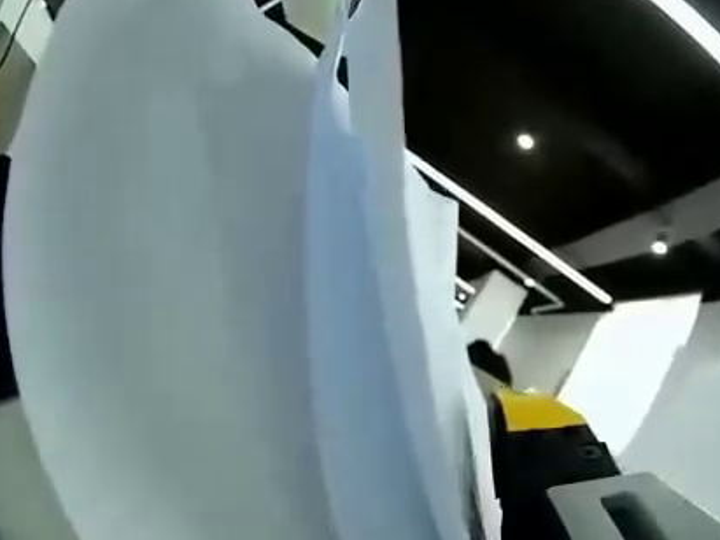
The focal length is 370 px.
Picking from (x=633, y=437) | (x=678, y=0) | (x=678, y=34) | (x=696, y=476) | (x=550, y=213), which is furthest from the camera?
(x=550, y=213)

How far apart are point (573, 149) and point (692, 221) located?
124.2cm

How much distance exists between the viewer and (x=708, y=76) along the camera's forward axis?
45.77 inches

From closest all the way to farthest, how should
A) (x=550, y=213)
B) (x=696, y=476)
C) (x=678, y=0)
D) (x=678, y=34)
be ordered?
(x=678, y=0)
(x=678, y=34)
(x=696, y=476)
(x=550, y=213)

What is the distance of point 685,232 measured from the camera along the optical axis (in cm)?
224.6

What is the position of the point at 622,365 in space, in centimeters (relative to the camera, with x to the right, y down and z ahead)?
(277.4, 117.8, 324.2)

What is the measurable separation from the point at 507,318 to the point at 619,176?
3.571 m

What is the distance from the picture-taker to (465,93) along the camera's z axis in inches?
115.99

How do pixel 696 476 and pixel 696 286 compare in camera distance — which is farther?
pixel 696 286

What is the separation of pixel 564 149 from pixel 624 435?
277.4cm

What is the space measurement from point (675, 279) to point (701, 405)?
5.100 feet

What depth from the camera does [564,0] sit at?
1.529 metres

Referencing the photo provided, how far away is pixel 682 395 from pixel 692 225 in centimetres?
155.5

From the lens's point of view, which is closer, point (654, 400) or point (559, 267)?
point (654, 400)

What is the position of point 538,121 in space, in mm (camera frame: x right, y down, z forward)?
(1430, -1215, 2602)

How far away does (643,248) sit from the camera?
286.4 cm

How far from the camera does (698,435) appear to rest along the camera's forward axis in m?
1.792

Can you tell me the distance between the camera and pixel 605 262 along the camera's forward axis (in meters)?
3.581

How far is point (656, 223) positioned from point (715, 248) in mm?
637

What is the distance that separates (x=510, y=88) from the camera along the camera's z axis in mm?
2514

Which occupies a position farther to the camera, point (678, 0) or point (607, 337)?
point (607, 337)

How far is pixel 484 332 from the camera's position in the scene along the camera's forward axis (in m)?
5.609

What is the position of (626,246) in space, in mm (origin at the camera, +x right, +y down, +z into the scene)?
(2670, -176, 3052)
